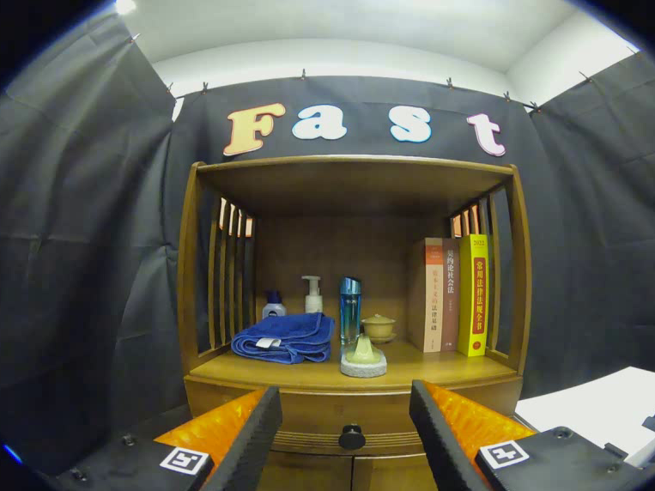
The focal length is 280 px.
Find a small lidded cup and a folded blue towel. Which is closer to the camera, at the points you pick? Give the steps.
Small lidded cup: at (379, 327), depth ≈ 66.6 cm
Folded blue towel: at (283, 338), depth ≈ 52.0 cm
Compare the depths: 52.0 < 66.6
Closer to the camera: folded blue towel
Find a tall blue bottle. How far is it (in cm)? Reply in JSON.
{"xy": [350, 309], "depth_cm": 70.3}
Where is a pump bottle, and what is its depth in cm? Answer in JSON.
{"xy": [312, 293], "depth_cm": 73.3}
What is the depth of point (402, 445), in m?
0.349
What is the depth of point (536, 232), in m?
0.984
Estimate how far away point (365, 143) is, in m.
1.092
